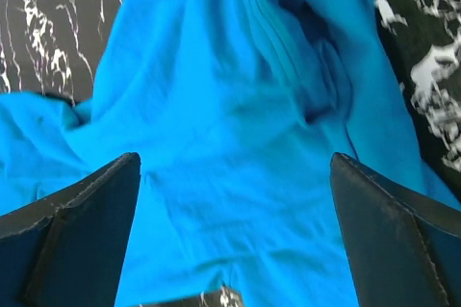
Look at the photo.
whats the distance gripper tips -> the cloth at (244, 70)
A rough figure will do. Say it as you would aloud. Three inches
